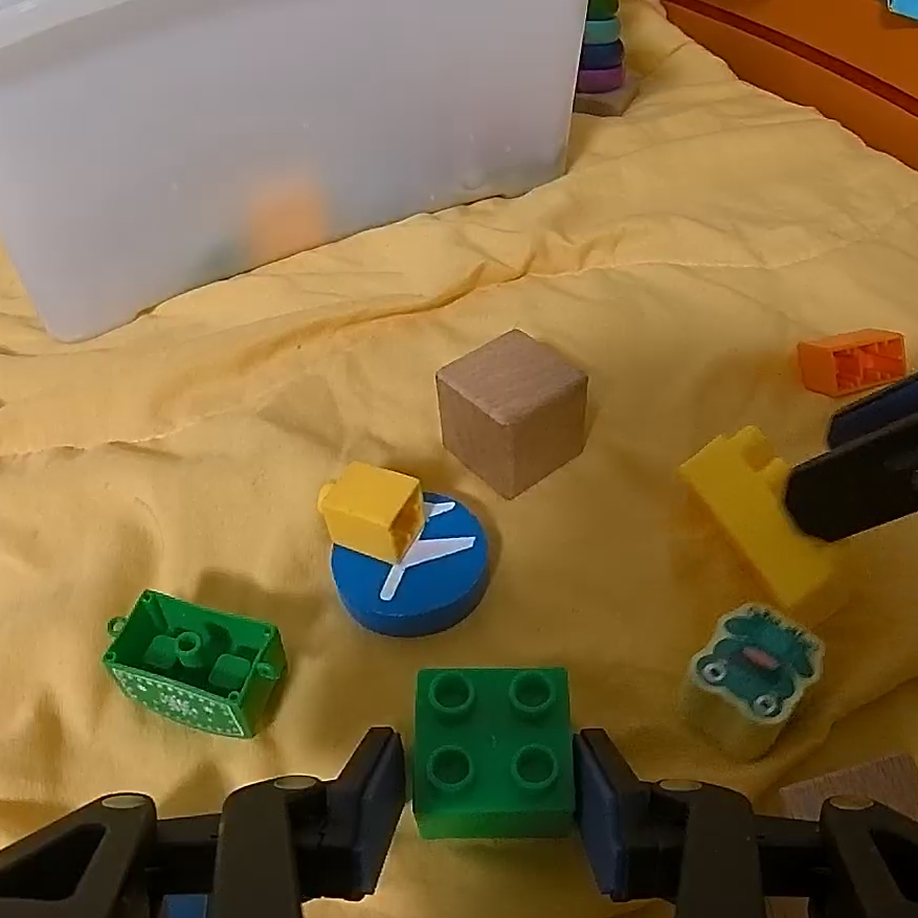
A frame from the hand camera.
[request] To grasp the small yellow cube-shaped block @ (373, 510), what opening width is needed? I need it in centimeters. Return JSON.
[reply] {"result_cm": 2.5}
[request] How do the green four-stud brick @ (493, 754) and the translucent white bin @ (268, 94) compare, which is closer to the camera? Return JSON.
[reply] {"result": "green four-stud brick"}
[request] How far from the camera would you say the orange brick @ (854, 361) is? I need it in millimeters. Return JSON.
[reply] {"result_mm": 216}
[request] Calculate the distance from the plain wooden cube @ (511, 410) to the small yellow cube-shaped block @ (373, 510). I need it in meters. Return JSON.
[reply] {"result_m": 0.043}
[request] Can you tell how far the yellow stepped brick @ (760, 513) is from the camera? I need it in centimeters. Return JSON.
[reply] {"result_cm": 17.5}
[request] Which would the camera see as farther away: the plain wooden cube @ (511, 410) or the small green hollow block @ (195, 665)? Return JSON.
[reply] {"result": "plain wooden cube"}
